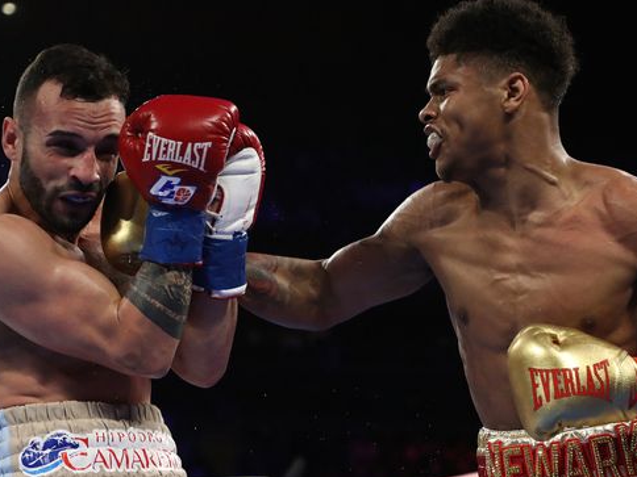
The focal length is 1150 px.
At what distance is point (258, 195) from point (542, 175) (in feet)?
2.10

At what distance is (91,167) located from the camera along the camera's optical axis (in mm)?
2041

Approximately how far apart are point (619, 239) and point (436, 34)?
0.65 metres

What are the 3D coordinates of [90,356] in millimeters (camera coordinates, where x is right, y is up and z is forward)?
(-378, -196, 1900)

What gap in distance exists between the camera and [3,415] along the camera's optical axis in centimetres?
192

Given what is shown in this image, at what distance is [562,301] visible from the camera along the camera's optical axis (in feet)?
7.31

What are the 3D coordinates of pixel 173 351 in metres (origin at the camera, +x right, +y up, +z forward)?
(-0.24, -0.19, 1.92)

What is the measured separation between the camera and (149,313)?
189 centimetres

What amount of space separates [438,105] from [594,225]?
425 mm

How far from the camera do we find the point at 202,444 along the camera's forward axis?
8.32 metres

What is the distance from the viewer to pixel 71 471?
1.88 metres

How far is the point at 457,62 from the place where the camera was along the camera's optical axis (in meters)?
2.46

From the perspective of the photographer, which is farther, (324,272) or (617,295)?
(324,272)

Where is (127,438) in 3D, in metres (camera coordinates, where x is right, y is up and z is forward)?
(-0.33, -0.34, 1.96)

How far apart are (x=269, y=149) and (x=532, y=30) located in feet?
20.7

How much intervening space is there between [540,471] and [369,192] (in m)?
6.60

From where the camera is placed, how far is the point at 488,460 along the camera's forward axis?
2200 millimetres

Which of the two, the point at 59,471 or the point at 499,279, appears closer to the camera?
the point at 59,471

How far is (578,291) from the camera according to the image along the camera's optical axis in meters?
2.22

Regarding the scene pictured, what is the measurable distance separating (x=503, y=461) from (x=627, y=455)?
0.23 metres

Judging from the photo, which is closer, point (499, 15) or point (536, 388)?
point (536, 388)
